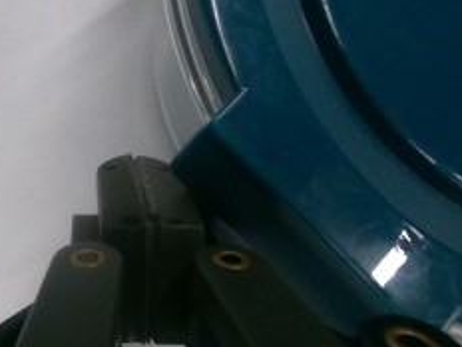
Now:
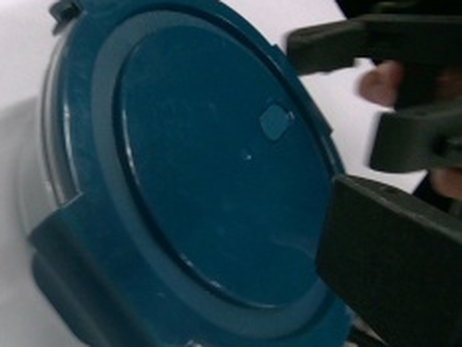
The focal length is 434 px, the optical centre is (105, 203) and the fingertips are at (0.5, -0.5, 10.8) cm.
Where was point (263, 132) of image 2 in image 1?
out of view
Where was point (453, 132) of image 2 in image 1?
out of view
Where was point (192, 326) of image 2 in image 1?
[459, 282]
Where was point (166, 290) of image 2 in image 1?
[409, 226]
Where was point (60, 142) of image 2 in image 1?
[203, 11]
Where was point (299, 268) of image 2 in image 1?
out of view
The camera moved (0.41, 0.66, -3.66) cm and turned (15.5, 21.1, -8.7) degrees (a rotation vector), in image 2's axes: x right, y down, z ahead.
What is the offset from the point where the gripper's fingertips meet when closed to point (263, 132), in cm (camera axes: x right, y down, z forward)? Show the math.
Match in image 1: out of view, so can't triangulate
Estimated depth ~ 16.8 cm
Right of the camera = (x - centre x) * depth / focal length = (263 - 105) * 16.8 / 434 = 6.1 cm
Down from the camera = (y - centre y) * depth / focal length = (132 - 203) * 16.8 / 434 = -2.7 cm
From the fingertips = (right, down, depth) - fingertips = (6.1, -2.7, 16.8) - (0.5, -0.5, 10.8) = (5.6, -2.2, 6.0) cm
Would closing now pinch that exact spot? no
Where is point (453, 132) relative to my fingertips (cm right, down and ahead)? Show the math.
Match in image 1: out of view, so can't triangulate
Estimated depth ~ 14.6 cm
Right of the camera = (x - centre x) * depth / focal length = (453 - 105) * 14.6 / 434 = 11.7 cm
Down from the camera = (y - centre y) * depth / focal length = (132 - 203) * 14.6 / 434 = -2.4 cm
From the fingertips = (right, down, depth) - fingertips = (11.7, -2.4, 14.6) - (0.5, -0.5, 10.8) = (11.2, -1.9, 3.8) cm
Would closing now pinch that exact spot? no
